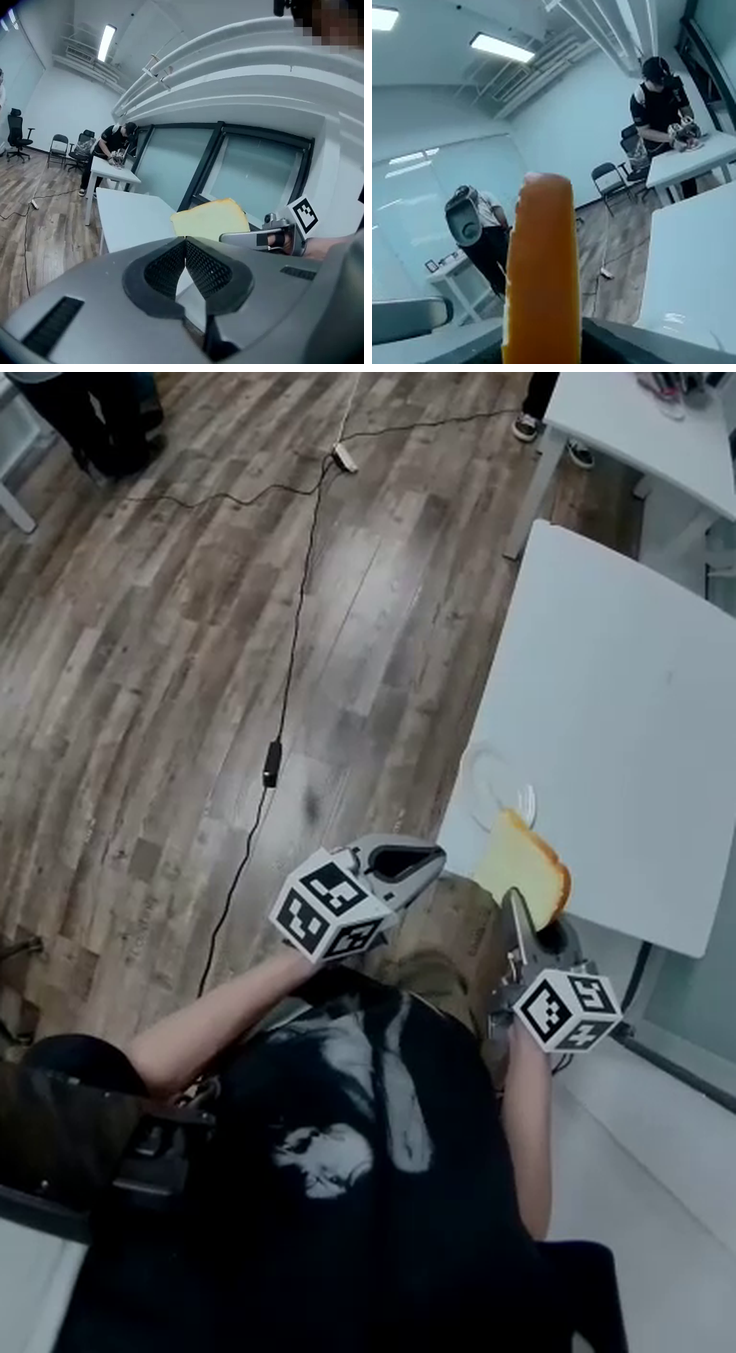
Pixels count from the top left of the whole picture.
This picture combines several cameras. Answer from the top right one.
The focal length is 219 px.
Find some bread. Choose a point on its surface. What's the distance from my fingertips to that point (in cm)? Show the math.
Where the fingertips would meet: at (535, 318), depth ~ 10.7 cm
Bread: at (542, 290), depth ~ 7.0 cm
Ahead = object depth - fingertip depth = 7.0 - 10.7 = -3.7 cm
Right of the fingertips ~ 0.5 cm
Down from the fingertips ~ -2.8 cm
Distance = sqrt(ahead**2 + right**2 + down**2) = sqrt((-3.7)**2 + 0.5**2 + (-2.8)**2) = 4.7 cm
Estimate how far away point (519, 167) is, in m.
4.54
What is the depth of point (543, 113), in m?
4.10
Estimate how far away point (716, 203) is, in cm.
60.6
